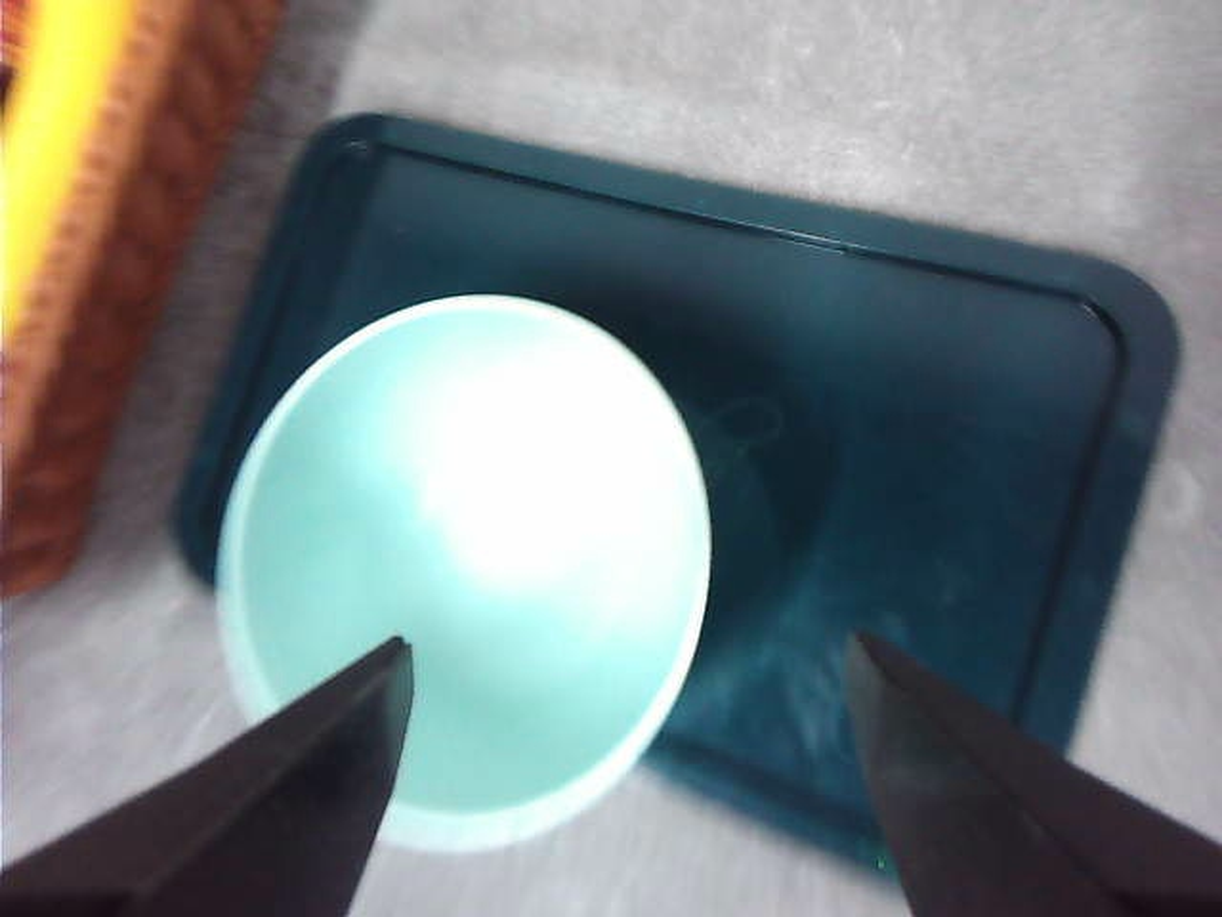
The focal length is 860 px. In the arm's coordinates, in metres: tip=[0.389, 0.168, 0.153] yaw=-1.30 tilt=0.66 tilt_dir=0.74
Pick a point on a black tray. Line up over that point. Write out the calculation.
Black tray: at (923, 405)
Where the gripper would land: (765, 653)
Error right in the picture ~ 0.043 m
Error up in the picture ~ 0.064 m
Picture right, in the arm's axes = (cos(yaw), sin(yaw)) = (cos(-1.30), sin(-1.30)) = (0.267, -0.964)
Picture up, in the arm's axes = (-sin(yaw), cos(yaw)) = (0.964, 0.267)
Move = error right * picture right + error up * picture up = 0.043 * (0.267, -0.964) + 0.064 * (0.964, 0.267) = (0.073, -0.024) m
Goal = tip + move = (0.389, 0.168) + (0.073, -0.024) = (0.462, 0.144) m
Length of the move = sqrt(0.073**2 + (-0.024)**2) = 0.077 m
Lined up before moving (within 0.02 m)? 0.077 >= 0.02, so no
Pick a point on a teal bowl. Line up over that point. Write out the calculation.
Teal bowl: at (472, 486)
Where the gripper would land: (765, 653)
Error right in the picture ~ -0.083 m
Error up in the picture ~ 0.046 m
Picture right, in the arm's axes = (cos(yaw), sin(yaw)) = (cos(-1.30), sin(-1.30)) = (0.267, -0.964)
Picture up, in the arm's axes = (-sin(yaw), cos(yaw)) = (0.964, 0.267)
Move = error right * picture right + error up * picture up = -0.083 * (0.267, -0.964) + 0.046 * (0.964, 0.267) = (0.022, 0.092) m
Goal = tip + move = (0.389, 0.168) + (0.022, 0.092) = (0.411, 0.260) m
Length of the move = sqrt(0.022**2 + 0.092**2) = 0.095 m
Lined up before moving (within 0.02 m)? 0.095 >= 0.02, so no
